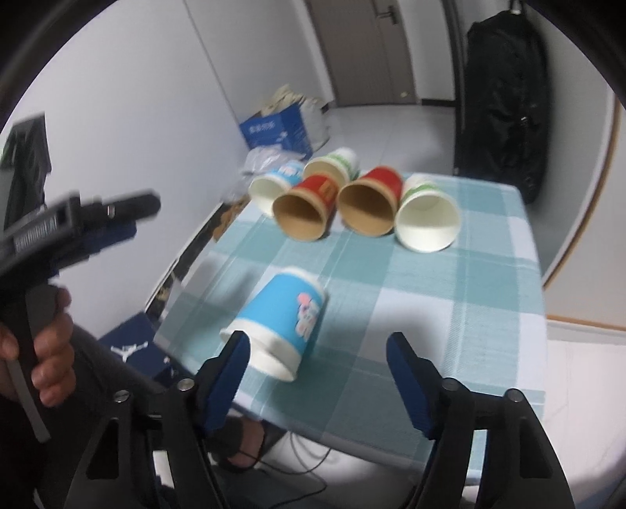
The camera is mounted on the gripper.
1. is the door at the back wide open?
no, it's closed
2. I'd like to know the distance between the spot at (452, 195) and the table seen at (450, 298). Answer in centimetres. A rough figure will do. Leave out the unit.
17
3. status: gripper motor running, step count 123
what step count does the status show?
123 steps
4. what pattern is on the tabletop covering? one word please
checkered
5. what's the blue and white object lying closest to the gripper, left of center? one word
cup
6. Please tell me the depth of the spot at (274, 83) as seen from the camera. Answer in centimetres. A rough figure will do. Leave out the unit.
134
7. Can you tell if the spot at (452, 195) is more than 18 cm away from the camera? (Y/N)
Y.
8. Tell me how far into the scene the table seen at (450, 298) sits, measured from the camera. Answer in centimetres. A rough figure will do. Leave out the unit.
21
